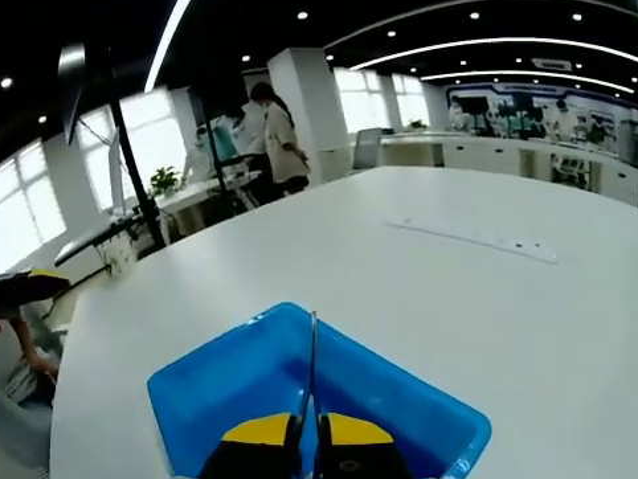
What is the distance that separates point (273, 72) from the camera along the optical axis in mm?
3676

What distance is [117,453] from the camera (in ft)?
0.419

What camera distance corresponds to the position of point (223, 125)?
163.6cm

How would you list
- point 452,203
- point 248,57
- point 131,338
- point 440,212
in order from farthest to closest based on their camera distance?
point 248,57 → point 452,203 → point 440,212 → point 131,338

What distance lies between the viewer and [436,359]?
0.618ft

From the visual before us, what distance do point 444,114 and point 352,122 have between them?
2.883 meters

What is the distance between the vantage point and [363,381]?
146 millimetres

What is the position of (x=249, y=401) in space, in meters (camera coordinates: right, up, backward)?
(-0.051, -0.119, -0.177)

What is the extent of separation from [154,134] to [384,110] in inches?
178.49

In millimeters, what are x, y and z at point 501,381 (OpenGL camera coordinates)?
(134, -96, -151)

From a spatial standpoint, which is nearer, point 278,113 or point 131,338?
point 131,338

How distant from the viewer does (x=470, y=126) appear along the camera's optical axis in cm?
438.1

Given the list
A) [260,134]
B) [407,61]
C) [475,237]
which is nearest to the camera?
[475,237]

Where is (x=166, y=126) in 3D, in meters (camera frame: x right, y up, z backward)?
(-2.242, 1.790, -3.520)

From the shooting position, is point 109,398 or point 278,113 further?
point 278,113

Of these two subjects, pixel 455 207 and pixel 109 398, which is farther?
pixel 455 207

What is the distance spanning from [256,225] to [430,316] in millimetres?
481

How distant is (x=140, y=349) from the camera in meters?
0.260

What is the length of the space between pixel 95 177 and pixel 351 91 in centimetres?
468.3

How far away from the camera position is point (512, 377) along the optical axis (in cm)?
15.0

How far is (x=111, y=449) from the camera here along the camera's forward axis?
13.1 cm

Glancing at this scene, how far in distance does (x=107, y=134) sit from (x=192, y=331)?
14.150 feet

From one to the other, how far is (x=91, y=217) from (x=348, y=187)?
13.067 feet
